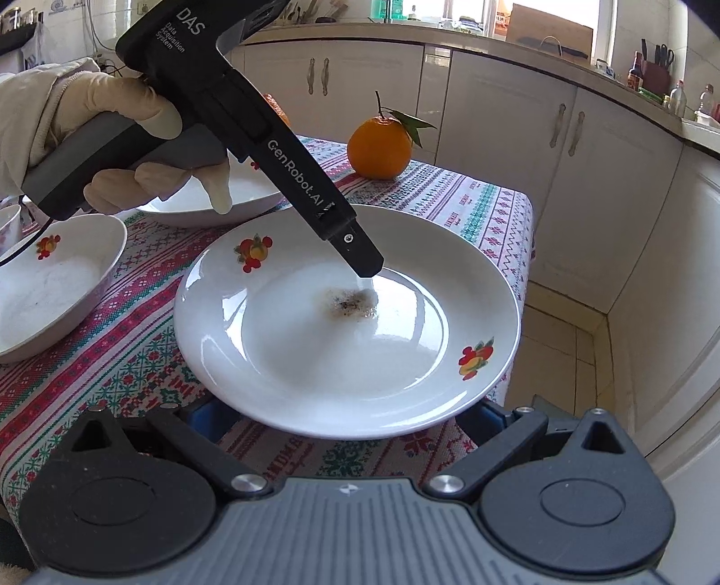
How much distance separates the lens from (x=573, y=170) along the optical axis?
2.505ft

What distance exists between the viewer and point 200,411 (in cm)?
9.7

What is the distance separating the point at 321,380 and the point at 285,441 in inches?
1.34

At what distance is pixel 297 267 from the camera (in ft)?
0.652

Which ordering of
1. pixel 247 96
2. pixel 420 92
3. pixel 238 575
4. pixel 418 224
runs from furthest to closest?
pixel 420 92, pixel 418 224, pixel 247 96, pixel 238 575

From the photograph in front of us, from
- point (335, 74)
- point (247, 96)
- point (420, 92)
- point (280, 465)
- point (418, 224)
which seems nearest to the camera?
point (247, 96)

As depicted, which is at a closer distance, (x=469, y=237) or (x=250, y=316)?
(x=250, y=316)

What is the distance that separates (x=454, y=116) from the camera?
0.865 metres

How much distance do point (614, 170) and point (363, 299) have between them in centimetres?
99.6

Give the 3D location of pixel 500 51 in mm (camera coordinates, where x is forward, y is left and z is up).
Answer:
(639, -415, 702)

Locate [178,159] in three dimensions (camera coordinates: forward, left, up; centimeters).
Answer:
(14.5, 8.7, 7.7)

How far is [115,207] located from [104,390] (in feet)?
0.336

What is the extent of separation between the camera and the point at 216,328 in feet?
0.499

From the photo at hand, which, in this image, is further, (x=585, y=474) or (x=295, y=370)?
(x=295, y=370)

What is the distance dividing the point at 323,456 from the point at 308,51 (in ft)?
4.139

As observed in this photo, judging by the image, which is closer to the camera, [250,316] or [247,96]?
[247,96]

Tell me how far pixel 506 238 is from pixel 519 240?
19 millimetres

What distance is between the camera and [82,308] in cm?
16.0

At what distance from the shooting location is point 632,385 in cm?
61.2

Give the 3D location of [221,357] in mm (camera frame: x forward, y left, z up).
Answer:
(138, 55, -21)

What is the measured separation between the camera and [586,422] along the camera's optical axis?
7.2cm

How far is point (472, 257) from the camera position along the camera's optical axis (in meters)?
0.184

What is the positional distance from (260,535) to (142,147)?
0.172 m
